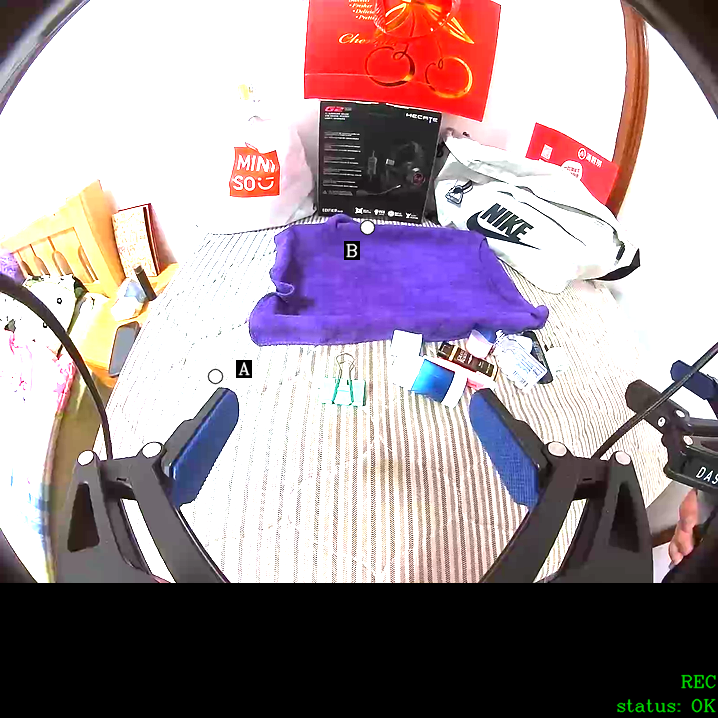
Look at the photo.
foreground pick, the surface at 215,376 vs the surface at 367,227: surface at 215,376
